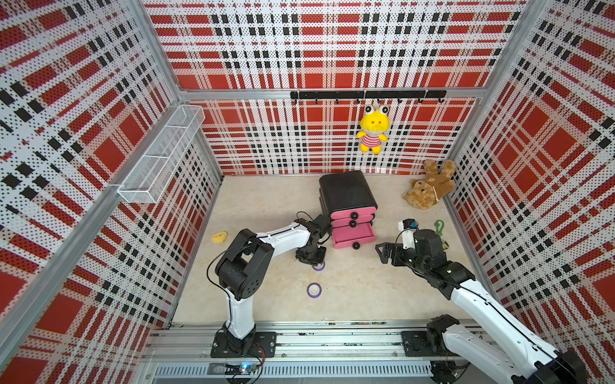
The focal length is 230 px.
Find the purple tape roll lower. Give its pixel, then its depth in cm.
(314, 289), 86.6 cm
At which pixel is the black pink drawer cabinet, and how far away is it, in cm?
(348, 202), 92.4 cm
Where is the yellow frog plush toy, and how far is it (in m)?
(374, 124), 0.937 m
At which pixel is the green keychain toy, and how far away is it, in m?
(439, 224), 1.046 m
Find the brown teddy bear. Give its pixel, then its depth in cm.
(422, 194), 104.4 cm
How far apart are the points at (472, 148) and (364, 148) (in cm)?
47.6
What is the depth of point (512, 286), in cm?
82.3
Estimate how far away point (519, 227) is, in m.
0.795
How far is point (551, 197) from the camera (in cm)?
68.2
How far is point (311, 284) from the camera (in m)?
0.879
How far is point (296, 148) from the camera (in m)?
1.177
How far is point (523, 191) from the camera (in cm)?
78.0
